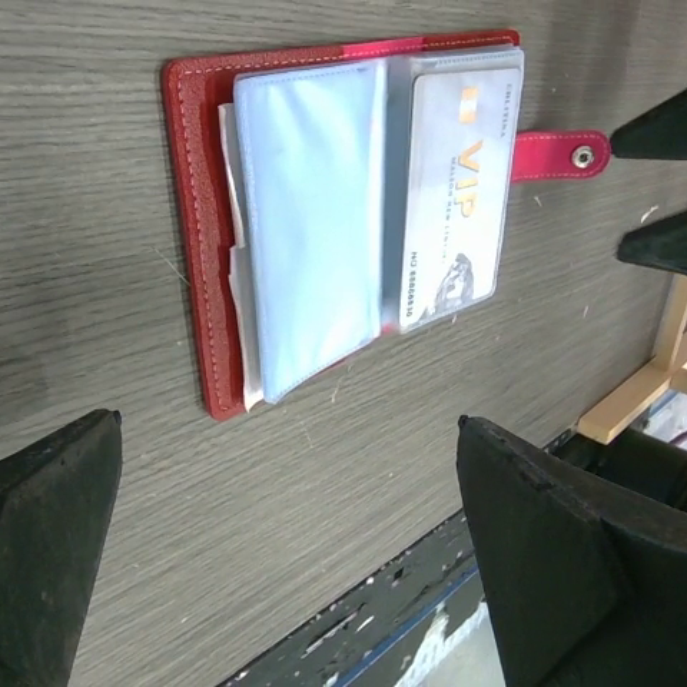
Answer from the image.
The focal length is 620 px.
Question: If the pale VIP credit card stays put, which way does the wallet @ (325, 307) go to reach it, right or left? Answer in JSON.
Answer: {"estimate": "right"}

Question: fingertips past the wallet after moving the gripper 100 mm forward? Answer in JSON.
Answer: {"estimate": true}

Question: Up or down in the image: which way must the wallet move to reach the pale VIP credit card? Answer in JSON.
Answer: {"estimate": "up"}

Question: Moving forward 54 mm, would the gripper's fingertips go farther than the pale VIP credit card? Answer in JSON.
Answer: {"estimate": false}

